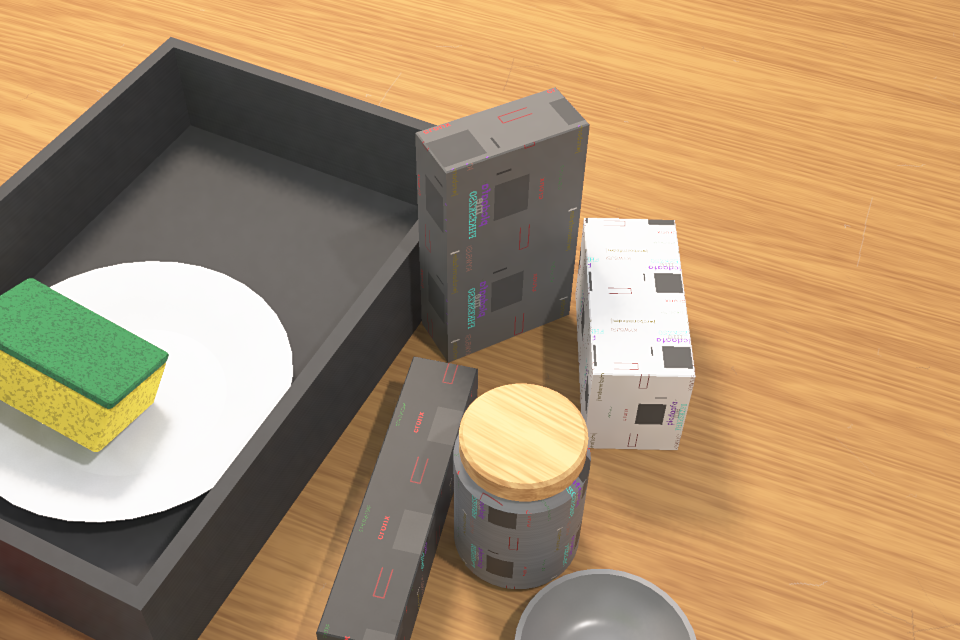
So how far away from us is the plate near [187, 410] in this picture?
[a] 28.2 in [b] 15.0 in
[a] 28.2 in
Tell me which of the spot at pixel [479, 19] and the spot at pixel [526, 347] is more distant from the lens.
[a] the spot at pixel [526, 347] [b] the spot at pixel [479, 19]
[b] the spot at pixel [479, 19]
Could you figure out which of the box near [632, 334] and the jar near [520, 485] is farther away?
[a] the jar [b] the box
[b] the box
Is it the spot at pixel [454, 232] or the spot at pixel [243, 83] that's closer to the camera?
[a] the spot at pixel [243, 83] [b] the spot at pixel [454, 232]
[b] the spot at pixel [454, 232]
How much distance separates the camera from the spot at pixel [114, 44]?
[a] 20.4 in [b] 38.3 in
[b] 38.3 in
